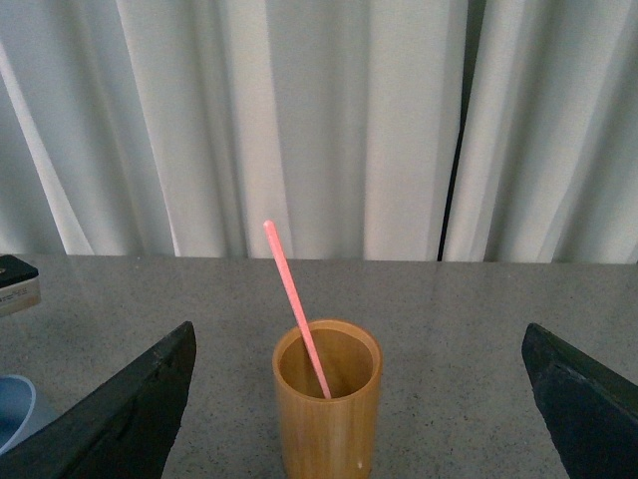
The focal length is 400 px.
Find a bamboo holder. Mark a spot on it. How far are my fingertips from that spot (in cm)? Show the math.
Where the fingertips would meet: at (351, 334), depth: about 10.0 cm
Bamboo holder: at (328, 409), depth: about 26.0 cm
Forward = object depth - fingertip depth = 26.0 - 10.0 = 16.0 cm
Right of the fingertips: about -0.2 cm
Down from the fingertips: about 8.6 cm
Straight-line distance = sqrt(forward^2 + right^2 + down^2) = sqrt(16.0^2 + (-0.2)^2 + 8.6^2) = 18.2 cm
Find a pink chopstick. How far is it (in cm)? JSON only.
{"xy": [295, 299], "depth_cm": 30.8}
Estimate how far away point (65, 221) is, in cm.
64.3
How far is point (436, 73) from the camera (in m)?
0.492
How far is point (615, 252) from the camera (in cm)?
62.9
